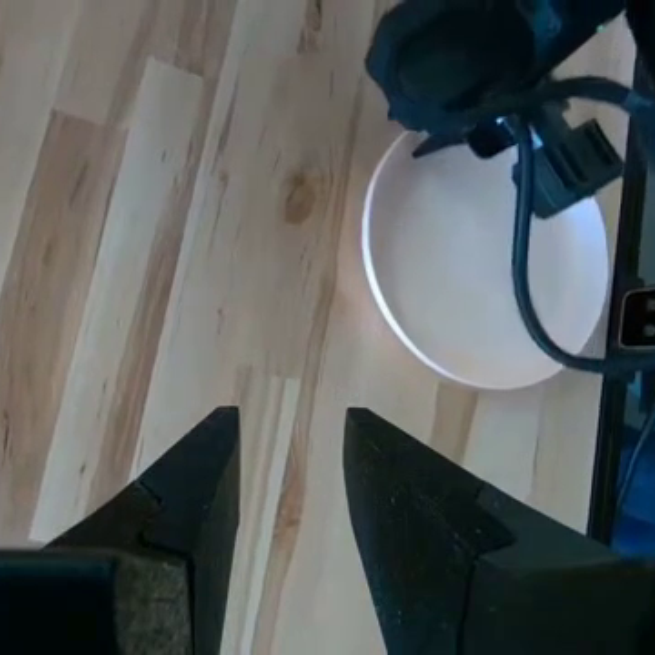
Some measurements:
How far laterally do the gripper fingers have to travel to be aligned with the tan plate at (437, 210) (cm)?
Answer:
Right by 11.7 cm.
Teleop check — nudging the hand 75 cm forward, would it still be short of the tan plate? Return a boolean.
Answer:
False
